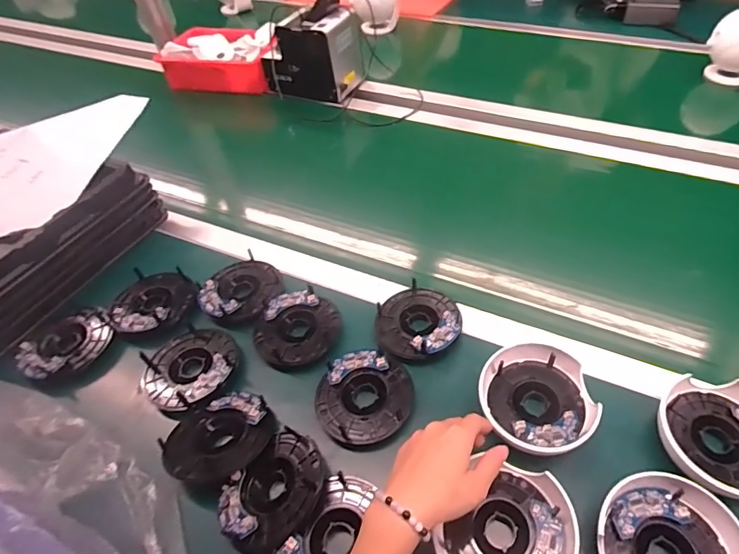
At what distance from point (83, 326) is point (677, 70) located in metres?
1.74

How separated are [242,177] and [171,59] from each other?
36.5cm

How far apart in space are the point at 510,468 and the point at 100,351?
485 mm

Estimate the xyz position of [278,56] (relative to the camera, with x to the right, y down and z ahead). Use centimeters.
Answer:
(-18.7, -46.7, 97.3)

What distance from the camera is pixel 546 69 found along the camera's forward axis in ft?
4.92

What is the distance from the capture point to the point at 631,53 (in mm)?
1382

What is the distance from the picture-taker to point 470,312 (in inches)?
21.50

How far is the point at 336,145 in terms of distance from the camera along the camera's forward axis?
1048mm

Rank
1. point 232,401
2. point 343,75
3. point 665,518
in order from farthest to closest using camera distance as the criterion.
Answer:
point 343,75 > point 232,401 > point 665,518

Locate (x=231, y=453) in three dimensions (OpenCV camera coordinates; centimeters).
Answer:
(-13.1, 17.0, 45.1)

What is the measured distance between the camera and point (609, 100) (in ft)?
4.94

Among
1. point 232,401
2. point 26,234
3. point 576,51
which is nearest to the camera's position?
point 232,401

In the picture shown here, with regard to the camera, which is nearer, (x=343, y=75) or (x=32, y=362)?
(x=32, y=362)

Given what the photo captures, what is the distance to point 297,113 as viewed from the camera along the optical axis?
99.5cm

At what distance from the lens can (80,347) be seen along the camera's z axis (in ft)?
1.88

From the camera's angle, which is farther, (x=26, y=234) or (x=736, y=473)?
(x=26, y=234)

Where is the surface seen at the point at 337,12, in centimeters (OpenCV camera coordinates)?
(-6.2, -54.2, 93.0)

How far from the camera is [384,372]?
497 mm

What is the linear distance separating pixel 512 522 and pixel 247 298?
0.40 m

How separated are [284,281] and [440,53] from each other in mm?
1326

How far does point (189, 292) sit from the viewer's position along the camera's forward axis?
1.991ft

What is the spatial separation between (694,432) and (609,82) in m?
1.43

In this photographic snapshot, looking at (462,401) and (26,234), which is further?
(26,234)
